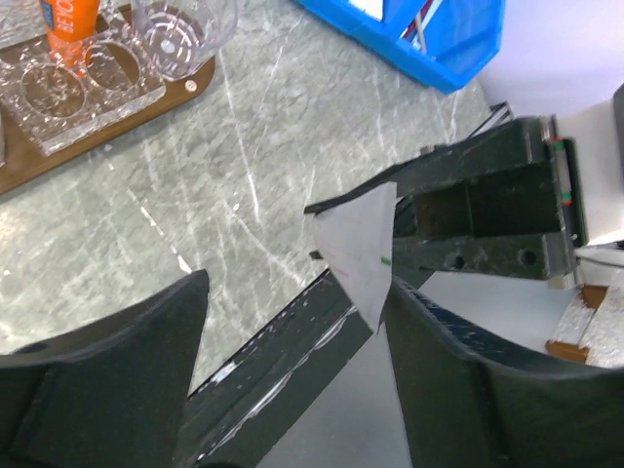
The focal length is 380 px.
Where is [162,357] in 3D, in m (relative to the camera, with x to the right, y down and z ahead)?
(-0.040, 0.033, 0.102)

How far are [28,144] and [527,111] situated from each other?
76.7 cm

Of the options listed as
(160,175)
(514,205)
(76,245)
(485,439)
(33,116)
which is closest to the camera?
(485,439)

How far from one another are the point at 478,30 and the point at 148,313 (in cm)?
63.2

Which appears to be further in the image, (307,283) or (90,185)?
(307,283)

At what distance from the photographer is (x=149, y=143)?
39.4cm

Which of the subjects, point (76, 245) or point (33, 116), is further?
point (76, 245)

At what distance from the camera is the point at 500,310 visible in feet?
2.254

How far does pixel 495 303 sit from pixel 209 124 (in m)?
0.569

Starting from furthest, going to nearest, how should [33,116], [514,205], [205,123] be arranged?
[205,123] → [33,116] → [514,205]

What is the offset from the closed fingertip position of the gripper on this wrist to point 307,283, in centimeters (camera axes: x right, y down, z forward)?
(0.2, 4.2, 33.8)

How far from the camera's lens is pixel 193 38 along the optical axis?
38.7 centimetres

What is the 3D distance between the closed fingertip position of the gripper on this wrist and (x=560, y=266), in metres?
0.115

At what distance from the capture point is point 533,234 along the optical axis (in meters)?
0.165

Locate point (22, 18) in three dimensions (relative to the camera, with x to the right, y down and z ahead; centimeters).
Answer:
(-23.9, -18.1, 31.4)

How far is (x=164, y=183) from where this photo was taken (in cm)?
40.1

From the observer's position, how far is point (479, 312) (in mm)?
655

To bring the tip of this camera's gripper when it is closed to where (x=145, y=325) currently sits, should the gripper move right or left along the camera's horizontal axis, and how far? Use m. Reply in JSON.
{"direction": "left", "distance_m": 0.034}

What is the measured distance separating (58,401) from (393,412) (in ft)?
1.849

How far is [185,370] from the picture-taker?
12.1 centimetres

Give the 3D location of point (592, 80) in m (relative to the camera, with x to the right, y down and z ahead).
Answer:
(0.451, -0.250, 0.604)

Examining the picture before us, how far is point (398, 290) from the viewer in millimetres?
124

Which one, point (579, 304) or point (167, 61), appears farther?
point (579, 304)

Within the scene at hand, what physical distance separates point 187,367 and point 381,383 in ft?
1.542

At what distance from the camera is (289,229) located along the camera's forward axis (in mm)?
475

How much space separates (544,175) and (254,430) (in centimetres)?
40.7

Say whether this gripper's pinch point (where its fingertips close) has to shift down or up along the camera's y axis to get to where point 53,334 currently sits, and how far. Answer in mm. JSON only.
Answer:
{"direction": "down", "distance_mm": 73}
